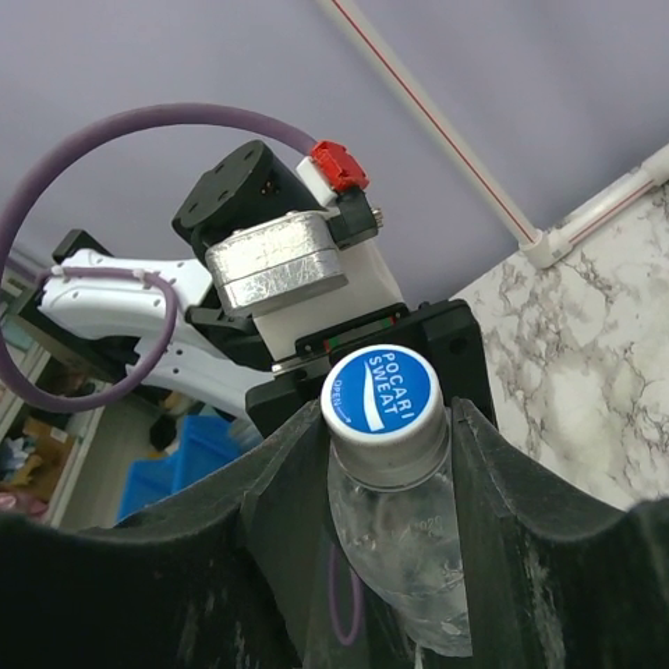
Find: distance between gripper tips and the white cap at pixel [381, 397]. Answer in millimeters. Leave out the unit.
21
